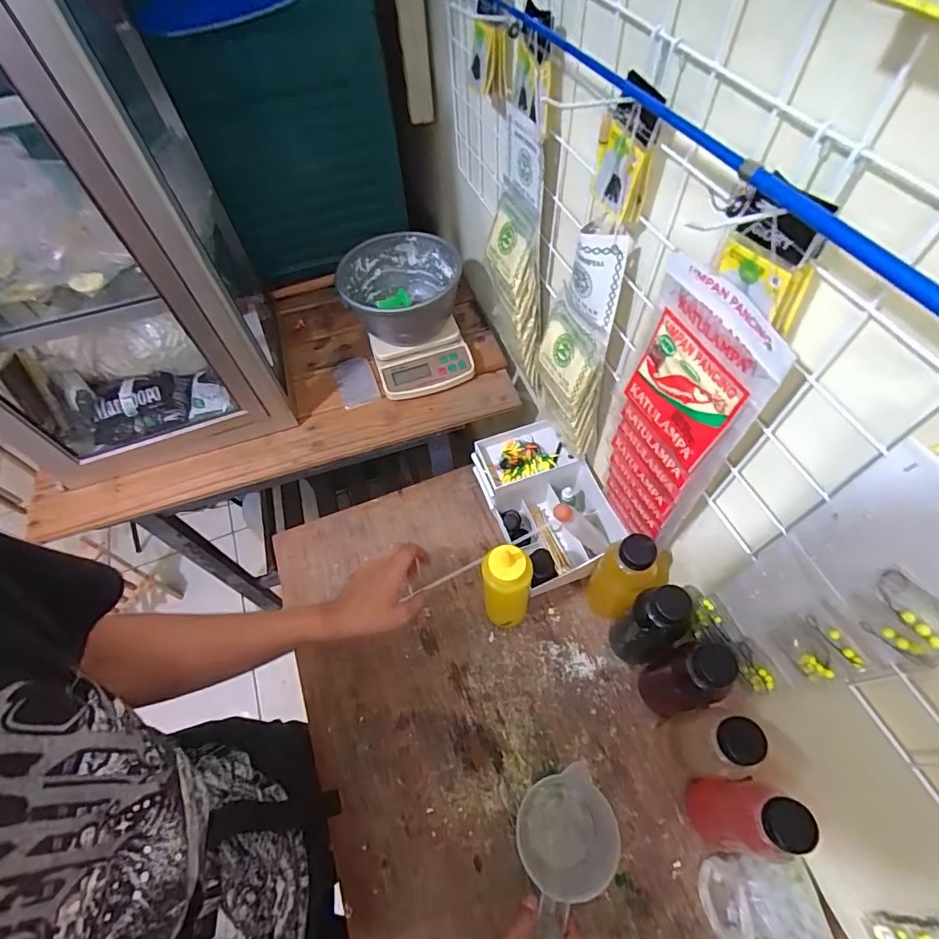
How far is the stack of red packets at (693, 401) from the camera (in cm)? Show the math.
Opposite edges: (747, 296), (619, 520)
Real size ≈ 24.6 cm
Size in the image = √((747 − 619)² + (520 − 296)²) = 258 px
Focal length ≈ 480 px
Distance = focal length × real size / size in the image = 480 × 24.6 / 258 = 45.8 cm
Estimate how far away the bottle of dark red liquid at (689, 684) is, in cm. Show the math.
Opposite edges: (643, 703), (736, 657)
Real size ≈ 12.1 cm
Size in the image = √((736 − 643)² + (703 − 657)²) = 104 px
Distance = focal length × real size / size in the image = 480 × 12.1 / 104 = 55.8 cm
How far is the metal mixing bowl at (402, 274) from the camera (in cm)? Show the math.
Opposite edges: (334, 277), (461, 277)
Real size ≈ 21.2 cm
Size in the image = 461 − 334 = 127 px
Distance = focal length × real size / size in the image = 480 × 21.2 / 127 = 80.1 cm
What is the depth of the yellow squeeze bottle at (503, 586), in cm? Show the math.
Opposite edges: (504, 544), (513, 626)
Real size ≈ 10.8 cm
Size in the image = √((513 − 504)² + (626 − 544)²) = 82 px
Distance = focal length × real size / size in the image = 480 × 10.8 / 82 = 63.2 cm
